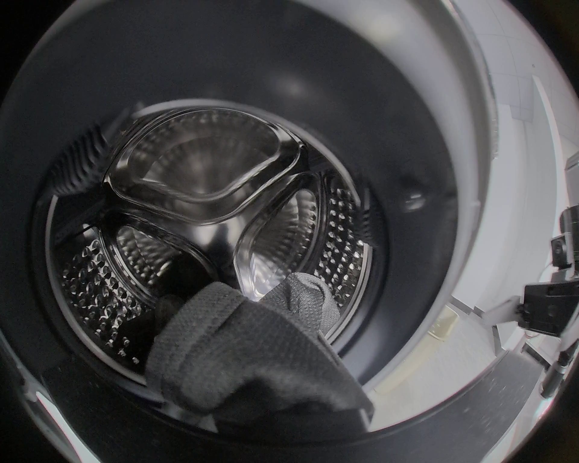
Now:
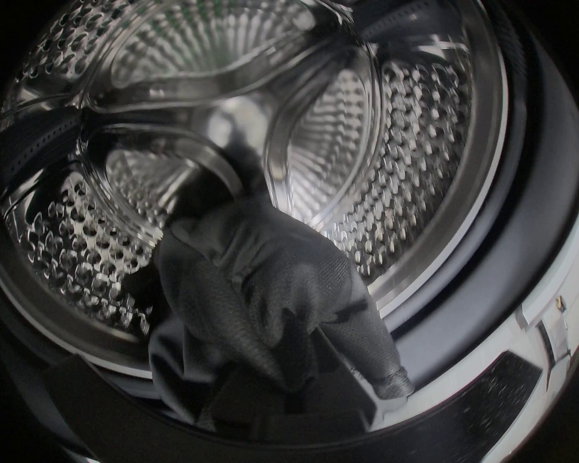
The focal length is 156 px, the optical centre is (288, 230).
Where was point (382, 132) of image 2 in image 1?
[327, 229]
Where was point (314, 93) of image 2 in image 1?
[274, 210]
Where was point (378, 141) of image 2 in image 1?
[324, 235]
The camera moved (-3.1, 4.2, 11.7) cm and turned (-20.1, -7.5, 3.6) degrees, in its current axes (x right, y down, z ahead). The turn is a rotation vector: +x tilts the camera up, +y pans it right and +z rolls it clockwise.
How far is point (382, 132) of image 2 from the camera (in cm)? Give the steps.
Same point in image 1: (327, 229)
Lens distortion: too large to triangulate
Depth ≈ 24.0 cm
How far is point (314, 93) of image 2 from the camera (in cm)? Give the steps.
Same point in image 1: (274, 210)
Lens distortion: too large to triangulate
Depth ≈ 17.5 cm
